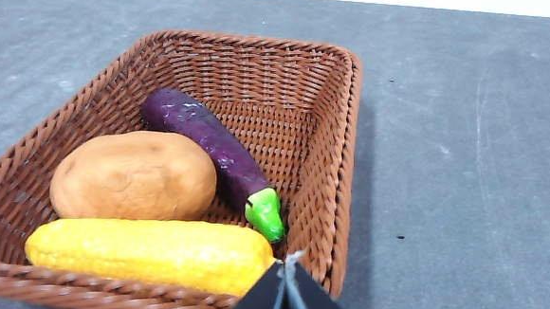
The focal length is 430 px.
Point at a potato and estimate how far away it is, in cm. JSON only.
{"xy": [138, 174], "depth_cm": 22.8}
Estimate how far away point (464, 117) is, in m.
0.42
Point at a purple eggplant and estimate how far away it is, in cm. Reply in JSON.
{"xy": [173, 111], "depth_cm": 30.4}
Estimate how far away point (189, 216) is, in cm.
24.7
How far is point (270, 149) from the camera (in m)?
0.35
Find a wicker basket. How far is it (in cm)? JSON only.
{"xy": [284, 94], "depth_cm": 39.3}
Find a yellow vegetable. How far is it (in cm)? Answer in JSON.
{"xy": [200, 255], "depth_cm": 20.4}
